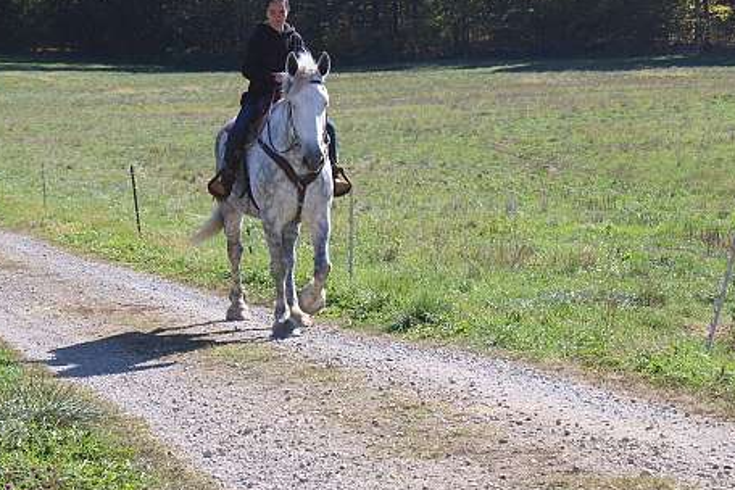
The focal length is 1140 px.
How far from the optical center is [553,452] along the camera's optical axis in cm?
828

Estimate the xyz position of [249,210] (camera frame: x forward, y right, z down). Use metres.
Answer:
(14.18, -1.47, -0.43)

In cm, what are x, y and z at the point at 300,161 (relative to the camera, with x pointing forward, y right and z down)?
(1265, -74, -92)

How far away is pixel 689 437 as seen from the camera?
8516 mm

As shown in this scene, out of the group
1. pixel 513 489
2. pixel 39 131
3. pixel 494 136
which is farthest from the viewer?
pixel 39 131

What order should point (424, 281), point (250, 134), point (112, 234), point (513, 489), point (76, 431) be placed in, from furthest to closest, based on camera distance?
1. point (112, 234)
2. point (424, 281)
3. point (250, 134)
4. point (76, 431)
5. point (513, 489)

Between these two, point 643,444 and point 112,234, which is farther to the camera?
point 112,234

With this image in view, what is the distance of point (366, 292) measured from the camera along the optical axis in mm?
14702

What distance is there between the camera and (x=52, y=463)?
8.34m

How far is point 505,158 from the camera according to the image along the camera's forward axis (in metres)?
39.5

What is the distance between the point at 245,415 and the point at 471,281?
24.1 feet

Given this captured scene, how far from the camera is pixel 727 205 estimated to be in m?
26.5

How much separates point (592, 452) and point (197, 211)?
803 inches

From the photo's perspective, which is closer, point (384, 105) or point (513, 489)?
point (513, 489)

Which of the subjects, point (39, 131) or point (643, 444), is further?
point (39, 131)

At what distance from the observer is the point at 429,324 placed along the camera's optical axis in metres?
13.1

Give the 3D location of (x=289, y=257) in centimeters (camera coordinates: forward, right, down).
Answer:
(1340, -92, 14)

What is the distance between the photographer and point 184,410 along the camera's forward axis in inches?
393

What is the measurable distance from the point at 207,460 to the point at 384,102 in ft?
193

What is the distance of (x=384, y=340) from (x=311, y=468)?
4356mm

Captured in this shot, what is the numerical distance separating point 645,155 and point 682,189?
7047 mm

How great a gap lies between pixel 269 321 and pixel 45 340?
2658 millimetres

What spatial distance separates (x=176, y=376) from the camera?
11.2m
